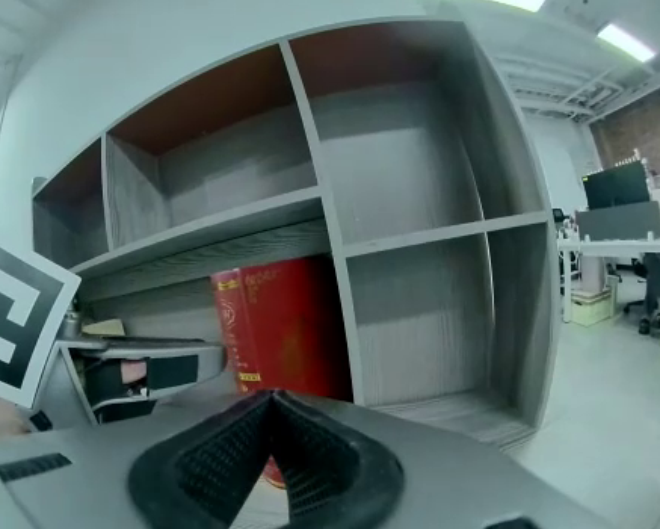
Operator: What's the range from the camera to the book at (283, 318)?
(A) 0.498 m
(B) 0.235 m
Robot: B
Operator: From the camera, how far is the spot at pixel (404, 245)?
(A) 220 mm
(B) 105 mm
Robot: A
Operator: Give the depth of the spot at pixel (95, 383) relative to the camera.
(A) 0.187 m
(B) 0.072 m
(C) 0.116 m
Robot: B
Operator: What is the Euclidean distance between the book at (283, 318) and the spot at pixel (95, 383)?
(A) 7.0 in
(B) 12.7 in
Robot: A
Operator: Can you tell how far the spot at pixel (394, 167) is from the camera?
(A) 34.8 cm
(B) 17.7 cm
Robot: A
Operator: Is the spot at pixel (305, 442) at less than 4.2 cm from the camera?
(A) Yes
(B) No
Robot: B
